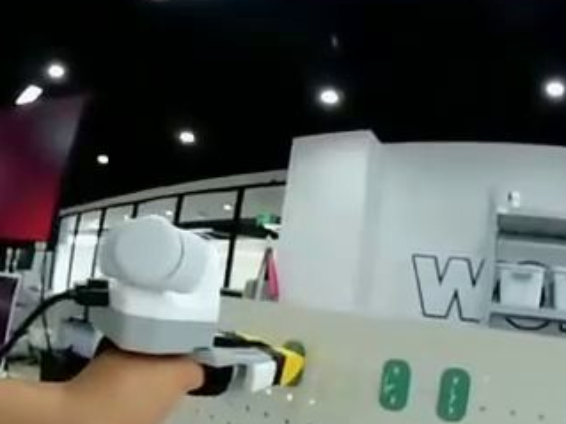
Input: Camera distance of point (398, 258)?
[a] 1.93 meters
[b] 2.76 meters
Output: b
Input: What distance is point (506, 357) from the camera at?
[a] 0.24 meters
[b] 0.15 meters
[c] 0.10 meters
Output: a
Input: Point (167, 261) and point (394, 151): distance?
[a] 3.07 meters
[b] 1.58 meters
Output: a
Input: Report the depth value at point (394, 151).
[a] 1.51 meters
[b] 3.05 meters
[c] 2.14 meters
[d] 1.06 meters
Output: b
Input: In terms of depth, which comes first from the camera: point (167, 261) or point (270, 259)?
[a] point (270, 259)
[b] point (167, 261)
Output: b
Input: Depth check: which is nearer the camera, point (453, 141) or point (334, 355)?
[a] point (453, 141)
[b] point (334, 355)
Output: b
